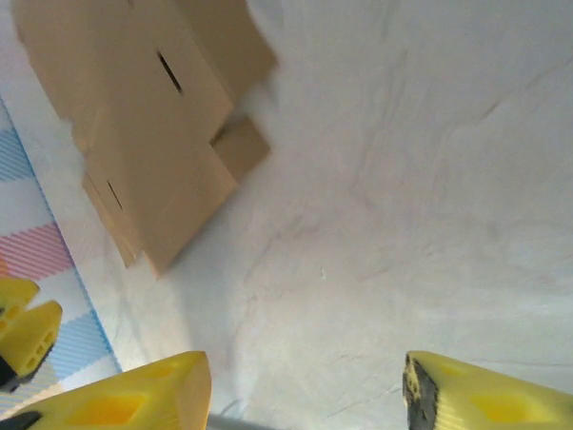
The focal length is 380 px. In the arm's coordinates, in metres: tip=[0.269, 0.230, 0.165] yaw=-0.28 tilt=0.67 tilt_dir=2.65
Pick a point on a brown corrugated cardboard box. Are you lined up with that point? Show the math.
Brown corrugated cardboard box: pixel (148, 76)
Going straight down, the gripper lands at: (473, 219)
Error right in the picture ≈ -0.293 m
Error up in the picture ≈ 0.089 m
Picture right, in the arm's axes = (cos(yaw), sin(yaw)) = (cos(-0.28), sin(-0.28)) = (0.961, -0.276)
Picture up, in the arm's axes = (-sin(yaw), cos(yaw)) = (0.276, 0.961)
Move = error right × picture right + error up × picture up = -0.293 × (0.961, -0.276) + 0.089 × (0.276, 0.961) = (-0.257, 0.166) m
Goal = tip + move = (0.269, 0.230) + (-0.257, 0.166) = (0.012, 0.396) m
Distance to move = √((-0.257)² + 0.166²) = 0.306 m
Lined up (within 0.02 m)? 0.306 ≥ 0.02, so no
